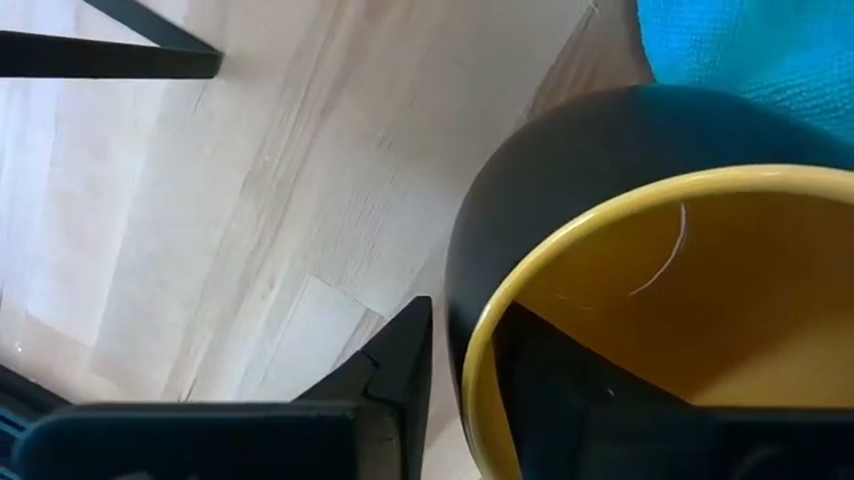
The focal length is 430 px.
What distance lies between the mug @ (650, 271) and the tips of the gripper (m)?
Estimated at 0.096 metres.
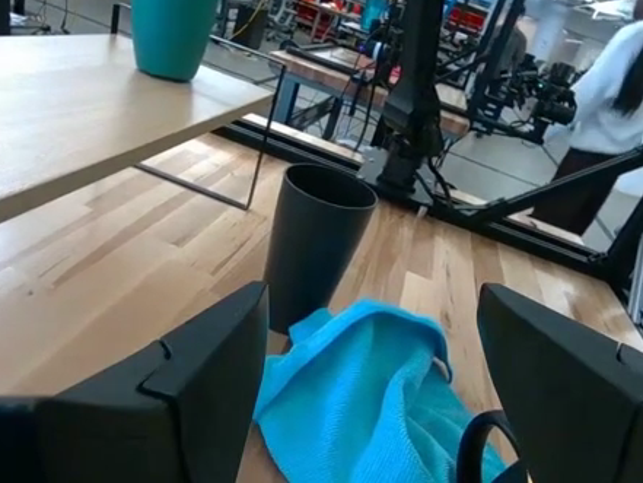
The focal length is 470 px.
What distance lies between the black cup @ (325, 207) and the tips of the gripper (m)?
Estimated at 0.245 metres.
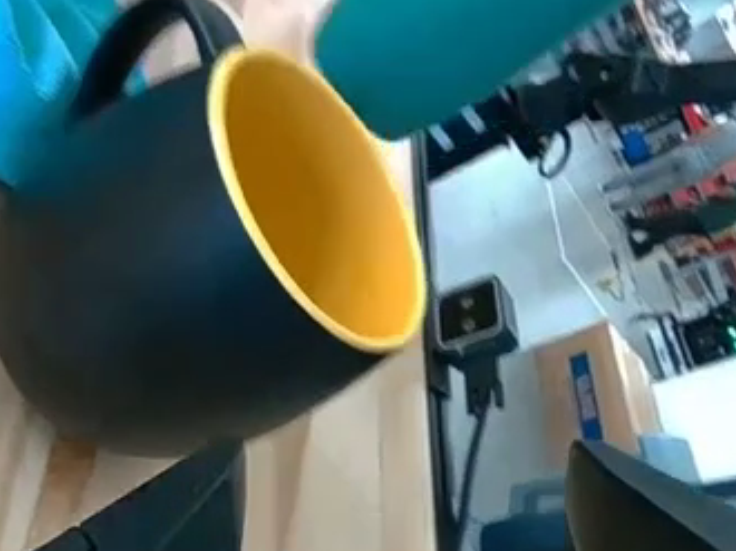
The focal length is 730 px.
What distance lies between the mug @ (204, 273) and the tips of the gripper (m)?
Estimated at 0.080 metres.
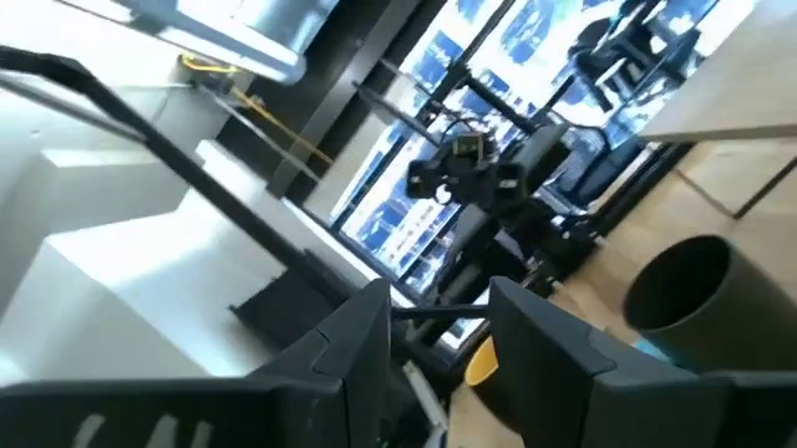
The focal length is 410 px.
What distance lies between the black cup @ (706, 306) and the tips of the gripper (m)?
Estimated at 0.181 metres.
